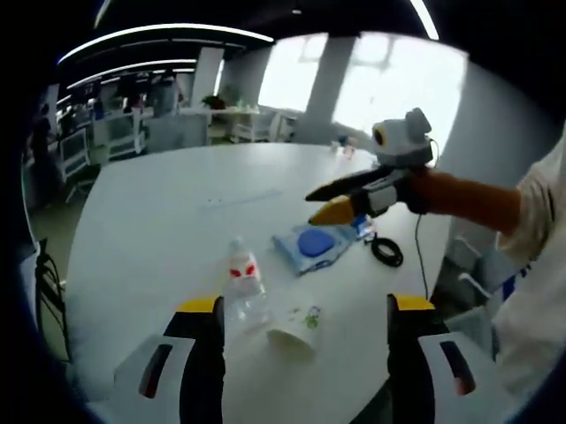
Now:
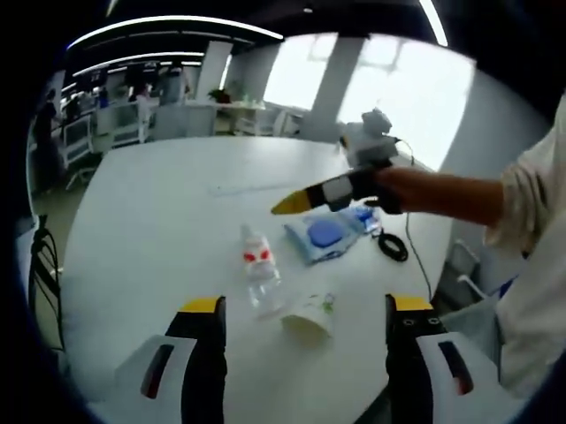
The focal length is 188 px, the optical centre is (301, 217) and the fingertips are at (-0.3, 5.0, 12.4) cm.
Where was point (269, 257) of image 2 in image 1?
[255, 273]
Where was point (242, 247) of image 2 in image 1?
[229, 263]
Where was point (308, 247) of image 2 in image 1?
[296, 258]
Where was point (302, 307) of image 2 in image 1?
[285, 322]
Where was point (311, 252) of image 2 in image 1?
[300, 262]
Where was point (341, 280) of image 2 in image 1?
[330, 290]
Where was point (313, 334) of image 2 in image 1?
[296, 348]
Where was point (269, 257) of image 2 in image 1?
[254, 272]
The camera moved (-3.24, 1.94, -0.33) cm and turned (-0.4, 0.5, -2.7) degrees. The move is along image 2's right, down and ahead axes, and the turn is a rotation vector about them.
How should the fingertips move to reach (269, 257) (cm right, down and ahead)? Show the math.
Match in image 1: (255, 273)
Lens distortion: too large to triangulate
Depth by eye ≈ 29.5 cm
Right of the camera = (x - centre x) × depth / focal length = (269 - 301) × 29.5 / 188 = -5.0 cm
Down from the camera = (y - centre y) × depth / focal length = (257 - 217) × 29.5 / 188 = 6.3 cm
Offset = (right, down, depth) - fingertips = (-5.0, 6.3, 29.5) - (-0.3, 5.0, 12.4) = (-4.7, 1.3, 17.1) cm
If I closed now, would that point be between the fingertips? no
